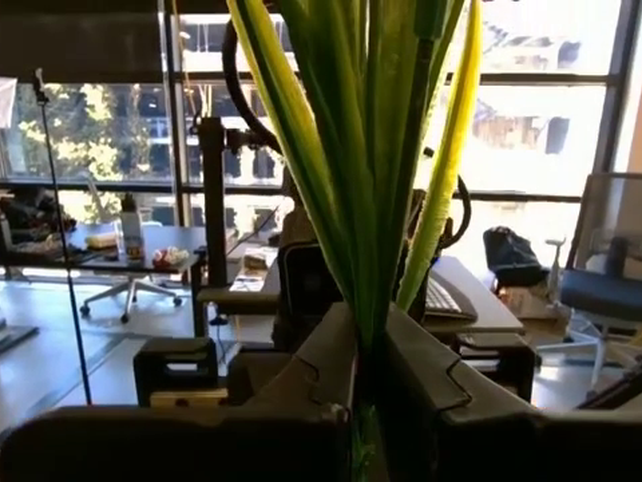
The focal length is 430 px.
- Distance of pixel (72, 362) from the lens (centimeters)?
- Roughly 262.3 cm
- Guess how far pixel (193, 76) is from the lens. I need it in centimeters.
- Roughly 322.7 cm
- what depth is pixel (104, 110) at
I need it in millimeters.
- Roughly 3362 mm
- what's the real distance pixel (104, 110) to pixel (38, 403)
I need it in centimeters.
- Roughly 218.3 cm
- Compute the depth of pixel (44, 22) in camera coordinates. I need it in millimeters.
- Roughly 3166 mm
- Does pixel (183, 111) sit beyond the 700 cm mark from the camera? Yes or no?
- No
